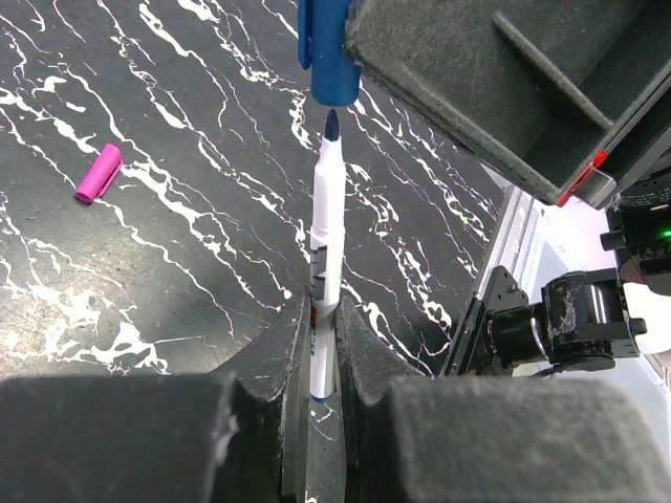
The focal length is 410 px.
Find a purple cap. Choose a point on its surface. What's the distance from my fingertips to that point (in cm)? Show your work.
Where the fingertips would meet: pixel (323, 306), depth ≈ 14.9 cm
Purple cap: pixel (98, 173), depth ≈ 26.3 cm
Forward = object depth − fingertip depth = 26.3 − 14.9 = 11.4 cm
Right of the fingertips ≈ -14.6 cm
Down from the fingertips ≈ -7.1 cm
Straight-line distance = √(forward² + right² + down²) = √(11.4² + (-14.6)² + (-7.1)²) = 19.8 cm
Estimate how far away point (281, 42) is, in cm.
42.3
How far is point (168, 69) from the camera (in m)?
0.331
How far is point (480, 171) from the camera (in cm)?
59.1
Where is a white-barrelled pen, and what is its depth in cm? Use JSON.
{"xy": [326, 225], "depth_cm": 11.6}
